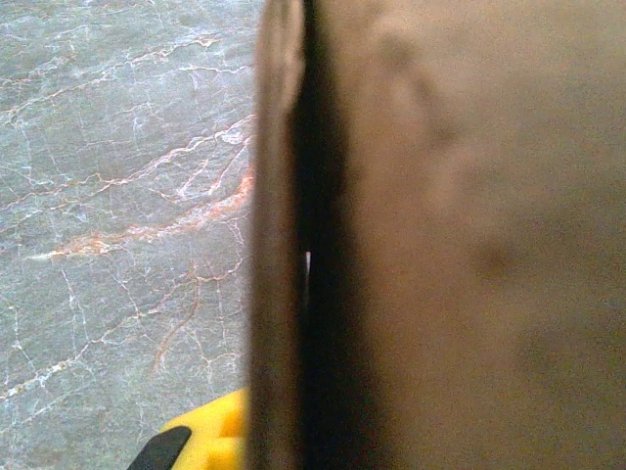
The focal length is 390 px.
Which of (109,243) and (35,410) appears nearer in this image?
(35,410)

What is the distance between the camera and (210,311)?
0.507ft

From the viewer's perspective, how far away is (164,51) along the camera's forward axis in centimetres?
21.6

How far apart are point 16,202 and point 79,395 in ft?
0.313

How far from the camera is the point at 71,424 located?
5.41 inches

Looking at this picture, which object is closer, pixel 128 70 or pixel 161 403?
pixel 161 403

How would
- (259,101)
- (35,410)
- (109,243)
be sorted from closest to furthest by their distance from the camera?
(35,410) < (109,243) < (259,101)

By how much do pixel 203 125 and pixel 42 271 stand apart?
0.321 feet

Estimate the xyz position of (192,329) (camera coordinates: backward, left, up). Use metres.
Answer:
(-0.152, 0.046, -0.037)

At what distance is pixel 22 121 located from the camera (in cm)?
19.4

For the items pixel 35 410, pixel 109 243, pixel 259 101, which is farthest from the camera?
pixel 259 101

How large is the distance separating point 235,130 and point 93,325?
0.109 metres

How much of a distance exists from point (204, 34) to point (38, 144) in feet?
0.352

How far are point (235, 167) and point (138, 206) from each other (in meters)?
0.047

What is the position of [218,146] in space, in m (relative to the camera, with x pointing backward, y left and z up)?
(-0.188, 0.044, 0.044)

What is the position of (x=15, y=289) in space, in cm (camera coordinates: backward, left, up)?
(-15.8, 12.2, -2.2)

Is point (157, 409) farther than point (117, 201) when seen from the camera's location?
No

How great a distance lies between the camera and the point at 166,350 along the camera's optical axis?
0.486 feet

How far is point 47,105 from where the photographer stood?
0.199m

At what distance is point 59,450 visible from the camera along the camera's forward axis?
13.4 cm

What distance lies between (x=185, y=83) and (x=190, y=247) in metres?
0.096

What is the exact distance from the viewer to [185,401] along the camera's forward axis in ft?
0.462

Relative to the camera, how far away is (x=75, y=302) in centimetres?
15.6
